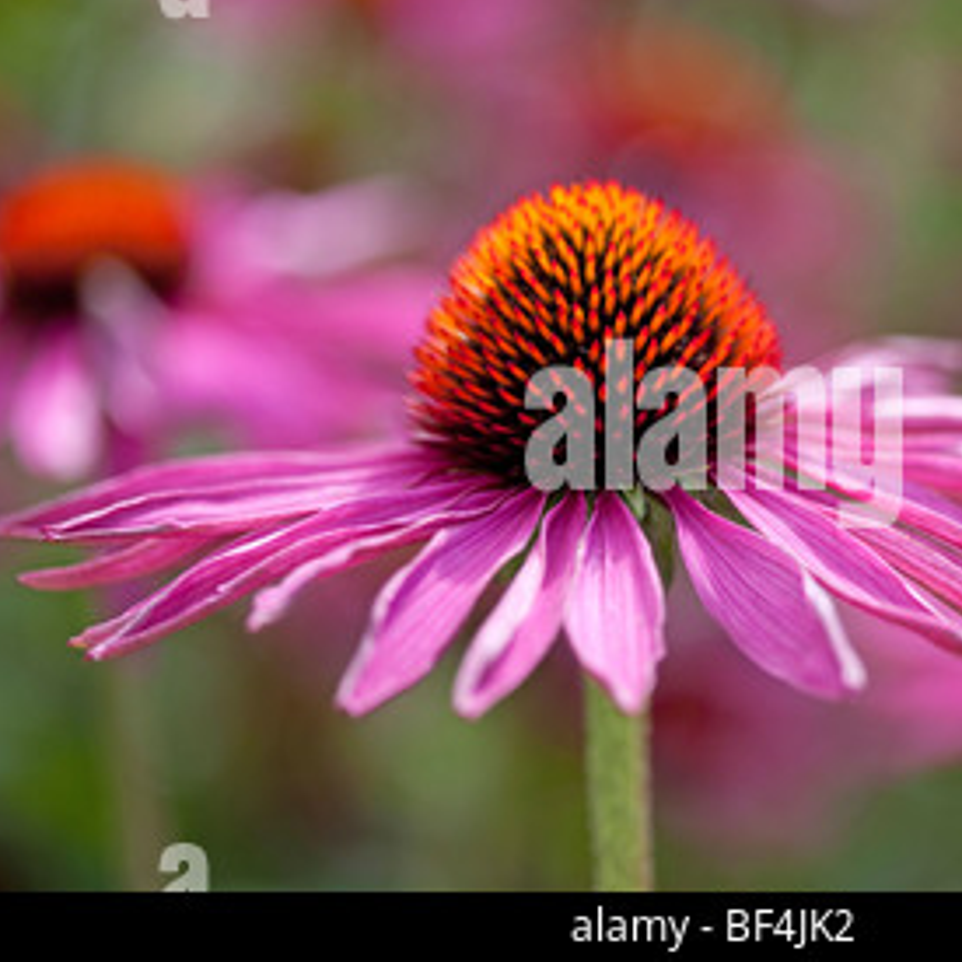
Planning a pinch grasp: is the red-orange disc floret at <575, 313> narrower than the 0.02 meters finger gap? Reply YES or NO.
NO
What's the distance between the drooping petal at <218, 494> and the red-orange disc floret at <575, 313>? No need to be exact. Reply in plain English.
Somewhere around 0.04 meters.
